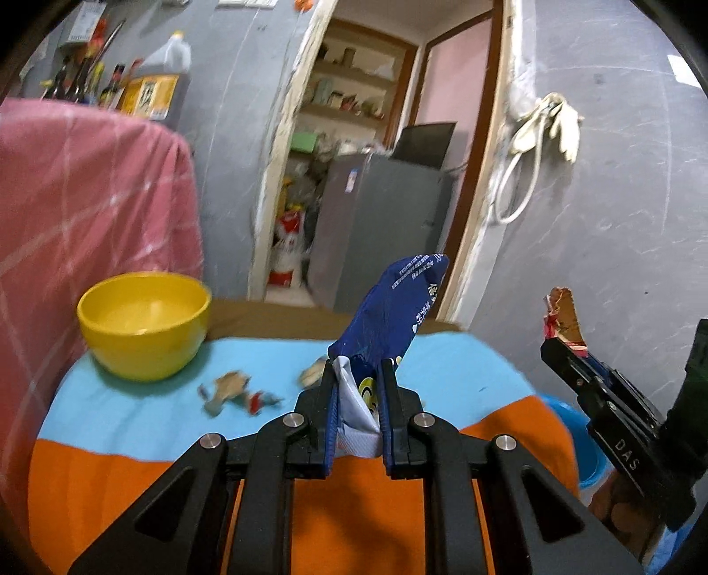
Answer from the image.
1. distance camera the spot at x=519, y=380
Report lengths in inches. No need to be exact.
11 in.
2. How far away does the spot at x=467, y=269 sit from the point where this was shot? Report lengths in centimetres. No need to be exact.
95 cm.
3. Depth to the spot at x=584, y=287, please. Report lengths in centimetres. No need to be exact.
59 cm.
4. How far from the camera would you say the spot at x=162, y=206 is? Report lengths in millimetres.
358 mm.
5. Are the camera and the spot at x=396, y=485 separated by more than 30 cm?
No.
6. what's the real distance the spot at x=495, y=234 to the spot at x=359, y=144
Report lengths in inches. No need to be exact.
55 in.
